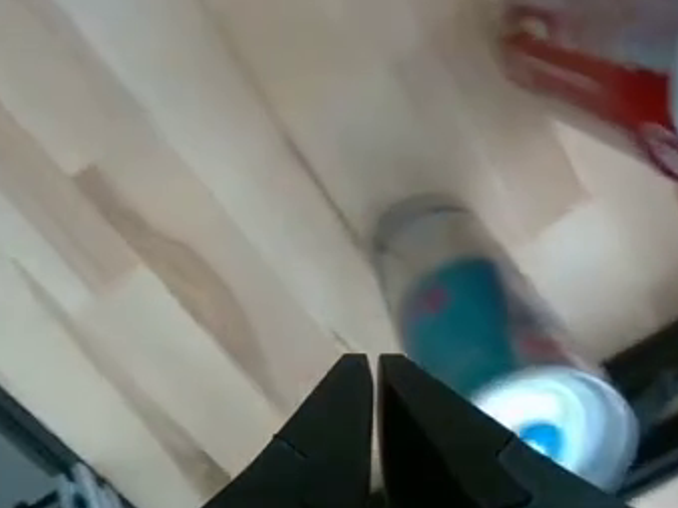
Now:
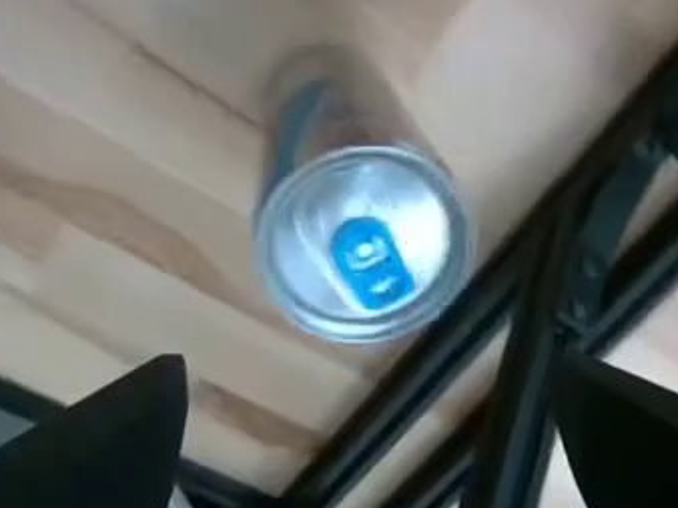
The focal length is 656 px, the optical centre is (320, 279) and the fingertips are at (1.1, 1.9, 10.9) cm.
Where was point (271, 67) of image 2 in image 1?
[395, 198]
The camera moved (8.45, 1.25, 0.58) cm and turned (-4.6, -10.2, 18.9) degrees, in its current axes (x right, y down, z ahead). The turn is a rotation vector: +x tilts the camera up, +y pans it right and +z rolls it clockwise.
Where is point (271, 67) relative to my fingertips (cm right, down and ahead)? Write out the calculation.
Match in image 1: (395, 198)
Lens distortion: small
Without the rotation = (395, 198) rotated by (4.6, 10.2, -18.9) degrees = (476, 100)
Parallax in x = 476 - 271 = 205 px
Pixels from centre = 476 - 320 = 156 px
Depth = (focal length × move right - pixels from centre × move ahead) / parallax = (656 × 8.45 - 156 × 0.58) / 205 = (5543.2 - 90.48) / 205 = 5452.72 / 205 = 26.6 cm
Right of the camera = (x - centre x) × depth / focal length = (271 - 320) × 26.6 / 656 = -2.0 cm
Down from the camera = (y - centre y) × depth / focal length = (67 - 279) × 26.6 / 656 = -8.6 cm
From the fingertips = (right, down, depth) - fingertips = (-2.0, -8.6, 26.6) - (1.1, 1.9, 10.9) = (-3.1, -10.5, 15.7) cm
Between the fingers? no
